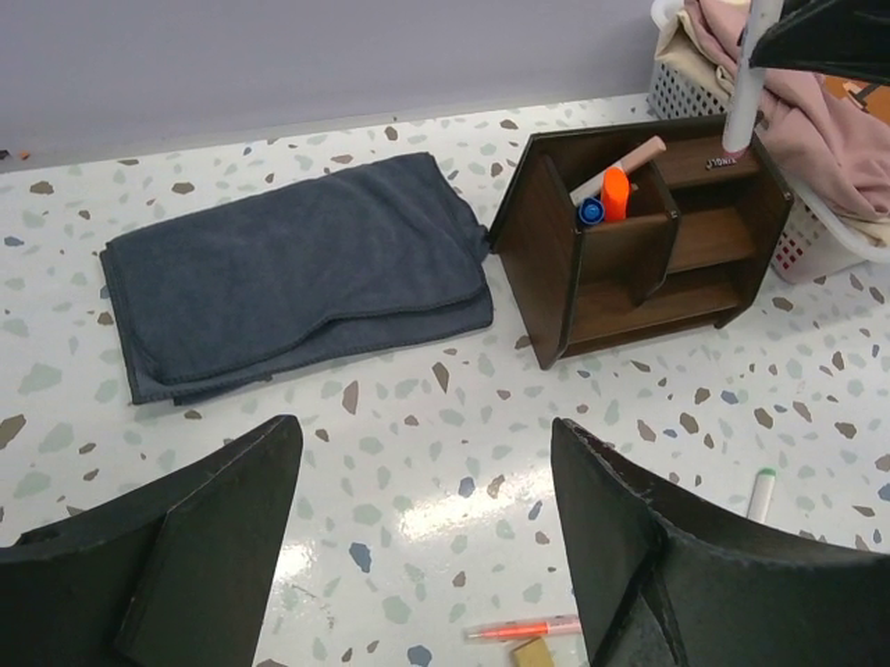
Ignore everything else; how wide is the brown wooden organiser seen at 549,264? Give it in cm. Best guess: 22.8 cm.
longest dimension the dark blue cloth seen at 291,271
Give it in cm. Around 31.3 cm, longest side.
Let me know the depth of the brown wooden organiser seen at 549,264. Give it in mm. Close to 401 mm.
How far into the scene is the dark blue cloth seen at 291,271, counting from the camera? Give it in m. About 0.453 m from the camera.
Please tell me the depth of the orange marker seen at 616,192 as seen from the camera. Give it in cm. 36.0 cm or so.
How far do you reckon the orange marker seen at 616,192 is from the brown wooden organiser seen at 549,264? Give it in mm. I'd say 70 mm.
